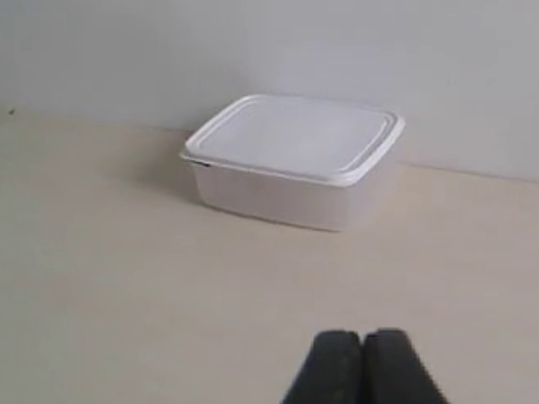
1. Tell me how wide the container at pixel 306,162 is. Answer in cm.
roughly 18.6 cm
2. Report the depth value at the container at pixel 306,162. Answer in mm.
Approximately 693 mm.
